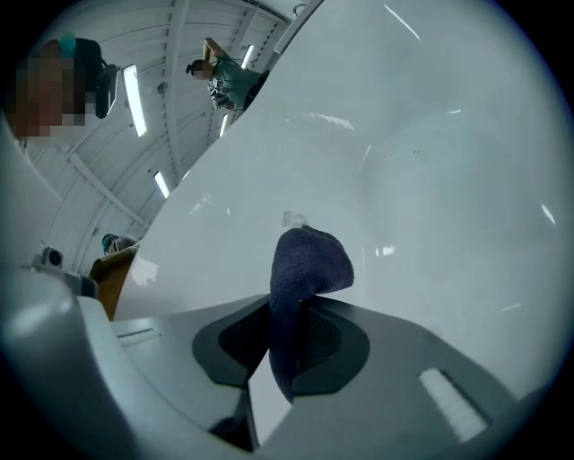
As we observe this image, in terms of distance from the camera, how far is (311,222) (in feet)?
0.964

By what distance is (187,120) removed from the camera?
2462mm

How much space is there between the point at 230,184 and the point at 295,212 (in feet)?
0.487

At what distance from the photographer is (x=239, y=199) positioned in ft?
0.840

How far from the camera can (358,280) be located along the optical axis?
25.9cm

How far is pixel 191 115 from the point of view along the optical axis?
2438 mm

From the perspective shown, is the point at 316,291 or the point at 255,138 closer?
the point at 316,291

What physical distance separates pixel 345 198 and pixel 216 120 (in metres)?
5.411

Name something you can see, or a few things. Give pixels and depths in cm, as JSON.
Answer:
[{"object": "dark blue cloth", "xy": [309, 264], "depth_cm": 8.8}]

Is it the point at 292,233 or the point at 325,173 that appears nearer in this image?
the point at 292,233

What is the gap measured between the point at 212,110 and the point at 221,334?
5185 mm

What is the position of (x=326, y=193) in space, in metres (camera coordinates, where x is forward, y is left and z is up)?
(0.339, -0.102, 0.090)

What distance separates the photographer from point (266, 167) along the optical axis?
31.1 centimetres

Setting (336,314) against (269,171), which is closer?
(336,314)

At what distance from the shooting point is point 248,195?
26.8cm

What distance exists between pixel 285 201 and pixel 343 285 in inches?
9.04

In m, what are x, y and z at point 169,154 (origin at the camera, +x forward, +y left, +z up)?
(2.573, 3.059, 1.916)

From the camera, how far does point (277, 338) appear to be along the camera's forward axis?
8.3cm
